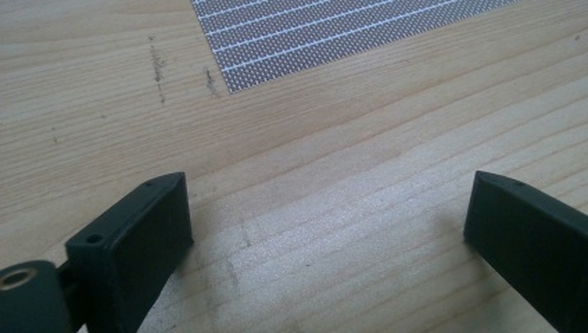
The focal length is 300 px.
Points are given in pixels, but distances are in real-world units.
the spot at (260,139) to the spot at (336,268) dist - 2.2 in
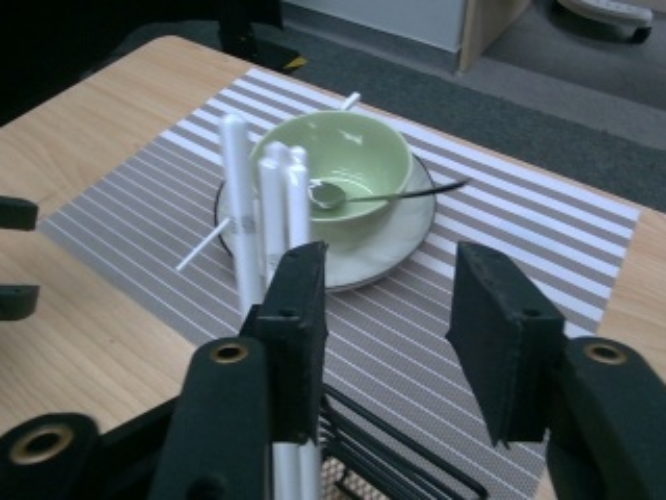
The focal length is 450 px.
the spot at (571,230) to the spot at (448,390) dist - 7.0 in
